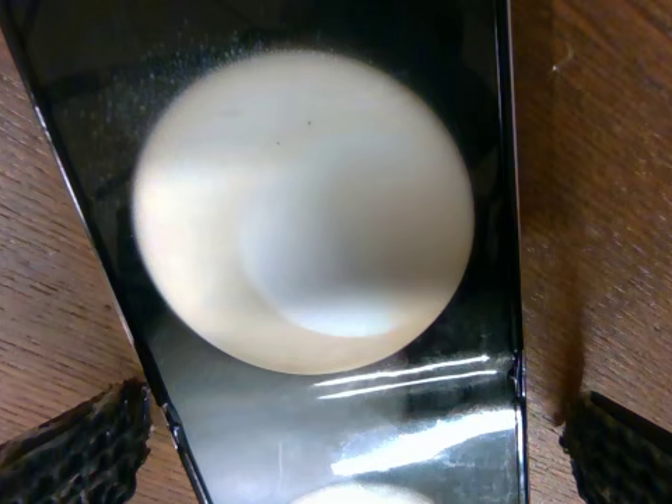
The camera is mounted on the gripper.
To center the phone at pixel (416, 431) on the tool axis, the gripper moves one centimetre to the right and zero centimetres down.
